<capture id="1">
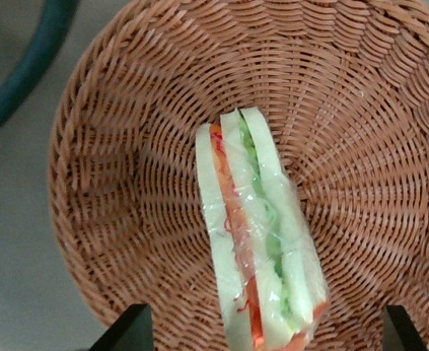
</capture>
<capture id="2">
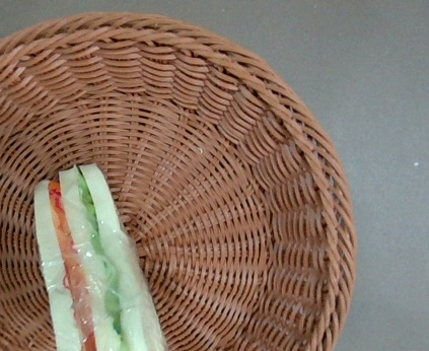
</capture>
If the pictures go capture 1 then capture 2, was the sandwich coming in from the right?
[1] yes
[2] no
1
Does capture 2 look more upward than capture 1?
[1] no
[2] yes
2
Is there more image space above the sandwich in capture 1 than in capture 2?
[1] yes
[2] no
2
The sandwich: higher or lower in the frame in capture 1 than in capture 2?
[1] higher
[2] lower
1
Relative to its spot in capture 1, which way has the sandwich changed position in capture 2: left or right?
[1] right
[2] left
2
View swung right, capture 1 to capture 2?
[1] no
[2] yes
2
